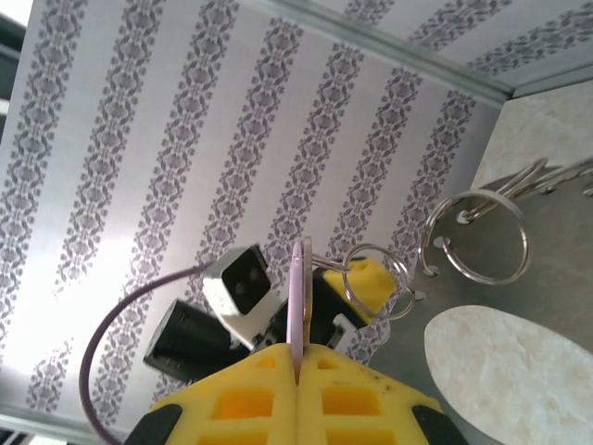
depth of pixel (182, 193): 772 mm.
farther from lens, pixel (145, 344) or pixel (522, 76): Pixel (145, 344).
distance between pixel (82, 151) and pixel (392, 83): 658 mm.
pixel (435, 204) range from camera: 826 mm.
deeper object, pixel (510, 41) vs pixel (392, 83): Pixel (392, 83).
